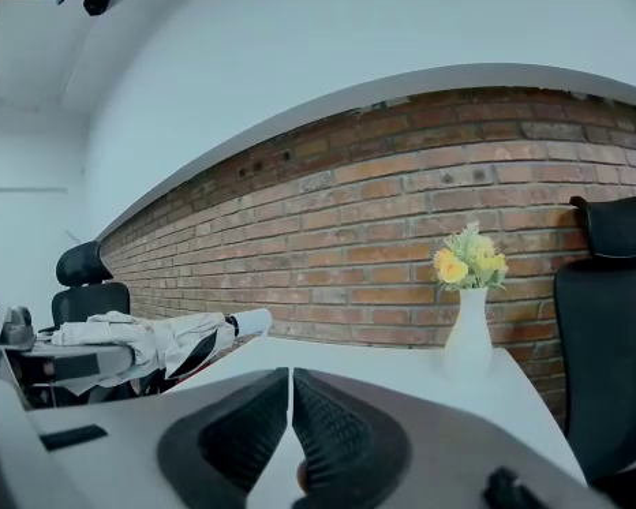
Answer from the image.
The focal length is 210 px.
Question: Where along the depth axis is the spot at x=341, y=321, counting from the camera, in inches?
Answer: 24.6 in

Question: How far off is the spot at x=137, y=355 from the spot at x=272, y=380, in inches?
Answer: 6.3 in

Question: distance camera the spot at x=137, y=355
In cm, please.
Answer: 13.9 cm

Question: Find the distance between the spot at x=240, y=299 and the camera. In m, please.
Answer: 0.775 m

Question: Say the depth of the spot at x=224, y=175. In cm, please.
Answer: 76.8 cm

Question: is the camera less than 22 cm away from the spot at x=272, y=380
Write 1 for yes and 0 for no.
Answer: 1

